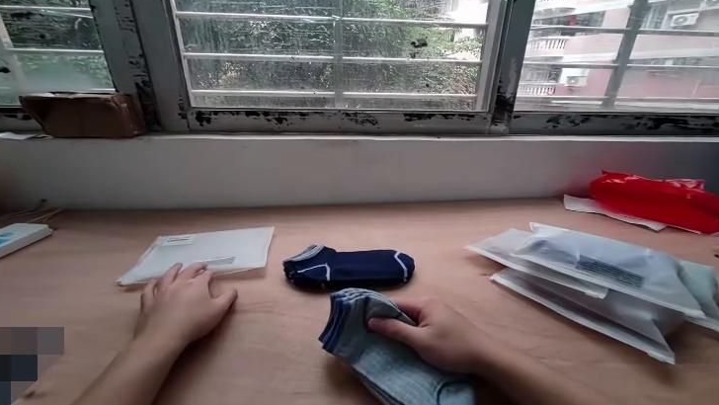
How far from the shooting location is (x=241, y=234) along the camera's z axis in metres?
0.611

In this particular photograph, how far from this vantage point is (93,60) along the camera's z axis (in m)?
0.669

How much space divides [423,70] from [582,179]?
556 millimetres

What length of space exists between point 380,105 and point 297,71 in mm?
214

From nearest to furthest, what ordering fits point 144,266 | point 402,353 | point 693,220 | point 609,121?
point 402,353, point 144,266, point 693,220, point 609,121

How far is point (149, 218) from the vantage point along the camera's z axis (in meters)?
0.712

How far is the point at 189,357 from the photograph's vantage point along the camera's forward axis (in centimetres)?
39.5

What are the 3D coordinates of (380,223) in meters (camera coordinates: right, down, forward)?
(0.046, 0.056, 0.674)

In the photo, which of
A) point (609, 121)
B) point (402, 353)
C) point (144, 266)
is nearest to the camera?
point (402, 353)

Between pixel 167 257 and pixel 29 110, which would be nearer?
pixel 167 257

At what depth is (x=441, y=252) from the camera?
0.558 m

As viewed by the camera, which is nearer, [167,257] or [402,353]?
[402,353]

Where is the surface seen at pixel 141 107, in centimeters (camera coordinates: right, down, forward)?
(-48.4, -28.0, 67.3)

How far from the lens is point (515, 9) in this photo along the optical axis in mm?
563

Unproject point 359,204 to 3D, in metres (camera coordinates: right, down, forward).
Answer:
(0.001, 0.004, 0.765)

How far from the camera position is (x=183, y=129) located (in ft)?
2.335

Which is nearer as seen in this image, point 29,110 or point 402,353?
point 402,353

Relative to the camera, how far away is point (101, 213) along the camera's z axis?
0.730 metres

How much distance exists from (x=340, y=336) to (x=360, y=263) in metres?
0.163

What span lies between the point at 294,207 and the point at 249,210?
102 millimetres

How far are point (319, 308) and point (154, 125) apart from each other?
639mm

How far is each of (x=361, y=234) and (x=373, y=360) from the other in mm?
314

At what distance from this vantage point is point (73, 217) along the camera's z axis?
71.1 cm
